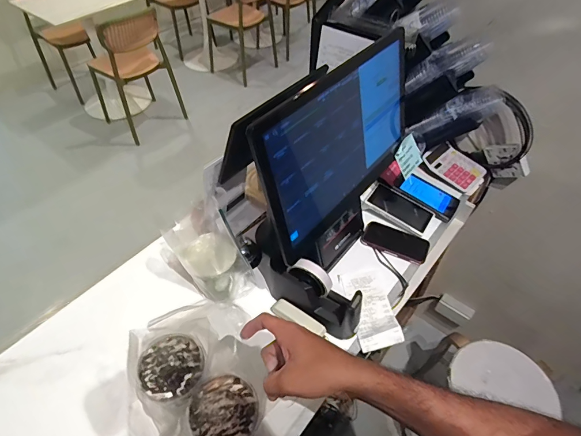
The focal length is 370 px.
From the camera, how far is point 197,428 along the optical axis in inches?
17.83

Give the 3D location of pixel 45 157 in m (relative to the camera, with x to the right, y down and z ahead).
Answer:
(-1.316, -0.324, 1.973)

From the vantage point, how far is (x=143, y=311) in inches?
27.72

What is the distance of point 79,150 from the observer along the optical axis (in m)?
2.05

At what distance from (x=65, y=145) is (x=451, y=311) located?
2.11 metres

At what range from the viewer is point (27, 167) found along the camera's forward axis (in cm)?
191.9

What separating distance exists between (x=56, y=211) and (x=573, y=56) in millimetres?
2043

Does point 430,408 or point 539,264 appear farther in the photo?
point 539,264

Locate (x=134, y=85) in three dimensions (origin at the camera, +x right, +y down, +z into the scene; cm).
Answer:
(-99.7, -84.6, 234.5)

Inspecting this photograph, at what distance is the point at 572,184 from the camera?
32.82 inches

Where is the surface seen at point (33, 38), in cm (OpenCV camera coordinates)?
(-156.4, -109.1, 223.0)

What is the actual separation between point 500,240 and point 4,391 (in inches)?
47.75

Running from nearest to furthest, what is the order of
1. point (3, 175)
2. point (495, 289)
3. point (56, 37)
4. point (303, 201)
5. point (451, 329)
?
point (303, 201) < point (495, 289) < point (451, 329) < point (3, 175) < point (56, 37)

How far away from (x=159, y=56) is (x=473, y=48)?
177.8 centimetres

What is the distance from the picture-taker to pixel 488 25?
76.0 centimetres

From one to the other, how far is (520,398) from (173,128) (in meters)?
2.06

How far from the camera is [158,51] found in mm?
2013

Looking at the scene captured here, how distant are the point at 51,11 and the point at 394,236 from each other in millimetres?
2290

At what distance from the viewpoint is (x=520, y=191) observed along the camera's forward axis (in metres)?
0.94

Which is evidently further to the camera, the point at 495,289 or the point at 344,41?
the point at 495,289

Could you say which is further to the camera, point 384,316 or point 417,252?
point 417,252

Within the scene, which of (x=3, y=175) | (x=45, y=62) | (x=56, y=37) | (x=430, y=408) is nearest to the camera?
(x=430, y=408)

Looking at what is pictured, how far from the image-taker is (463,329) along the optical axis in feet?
4.41
